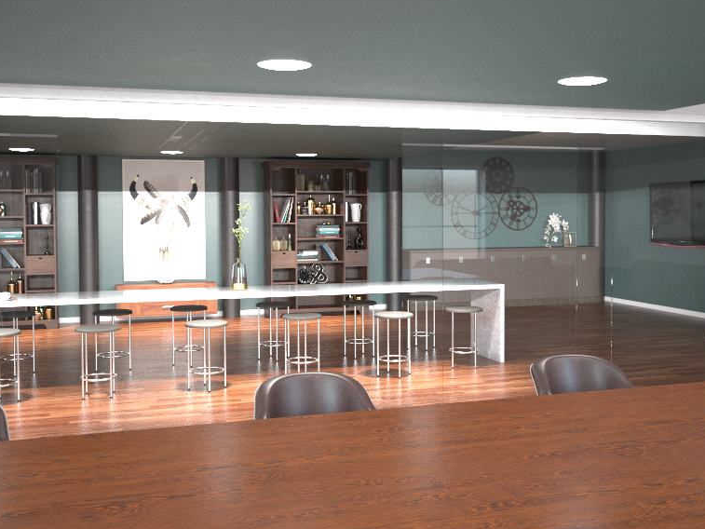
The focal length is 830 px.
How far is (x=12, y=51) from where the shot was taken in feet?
11.5

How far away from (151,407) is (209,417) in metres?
0.54

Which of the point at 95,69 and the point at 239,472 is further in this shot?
the point at 95,69

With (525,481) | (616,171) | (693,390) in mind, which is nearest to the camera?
(525,481)

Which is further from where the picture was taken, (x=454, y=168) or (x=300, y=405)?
(x=454, y=168)

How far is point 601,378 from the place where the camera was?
3.33 m

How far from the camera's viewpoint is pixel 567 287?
5.57 m

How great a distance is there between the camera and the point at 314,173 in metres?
10.9

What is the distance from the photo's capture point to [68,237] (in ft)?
33.3

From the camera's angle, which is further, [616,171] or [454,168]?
[616,171]

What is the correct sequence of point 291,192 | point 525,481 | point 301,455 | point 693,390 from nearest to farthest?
1. point 525,481
2. point 301,455
3. point 693,390
4. point 291,192

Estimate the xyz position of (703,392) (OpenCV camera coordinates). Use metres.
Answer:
(1.25, 0.46, 2.92)

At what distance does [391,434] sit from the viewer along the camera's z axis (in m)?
2.42

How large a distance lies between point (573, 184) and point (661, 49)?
84.7 inches

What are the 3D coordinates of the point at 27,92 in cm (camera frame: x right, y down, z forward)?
(-173, -92, 442)

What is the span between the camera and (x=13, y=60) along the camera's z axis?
12.1ft

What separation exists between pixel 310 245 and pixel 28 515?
9.21 meters

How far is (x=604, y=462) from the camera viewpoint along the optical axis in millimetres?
2130

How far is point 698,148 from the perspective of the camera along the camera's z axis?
5.82 m

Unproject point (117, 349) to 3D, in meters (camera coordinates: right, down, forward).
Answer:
(-2.30, 0.83, 8.20)

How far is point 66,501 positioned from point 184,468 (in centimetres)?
31

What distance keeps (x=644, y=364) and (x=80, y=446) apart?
14.7 feet

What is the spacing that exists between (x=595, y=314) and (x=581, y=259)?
40cm
